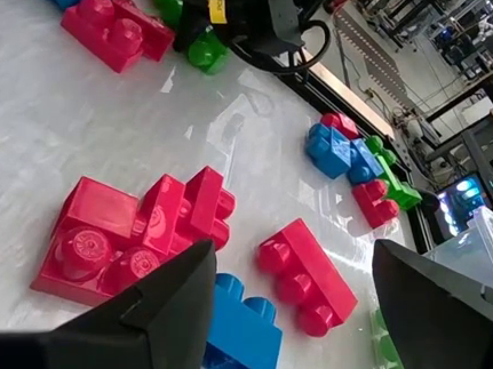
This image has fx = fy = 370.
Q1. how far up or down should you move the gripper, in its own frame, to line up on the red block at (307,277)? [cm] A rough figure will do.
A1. Down 12 cm.

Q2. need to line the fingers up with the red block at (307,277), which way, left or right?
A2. Right.

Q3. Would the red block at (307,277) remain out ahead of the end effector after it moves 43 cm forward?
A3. No.

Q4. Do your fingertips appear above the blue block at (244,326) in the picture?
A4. Yes.

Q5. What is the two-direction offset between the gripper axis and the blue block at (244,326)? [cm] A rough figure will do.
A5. Left 2 cm and down 11 cm.

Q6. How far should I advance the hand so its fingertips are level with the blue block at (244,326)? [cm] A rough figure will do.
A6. 10 cm.

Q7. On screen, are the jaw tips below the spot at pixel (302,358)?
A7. No.

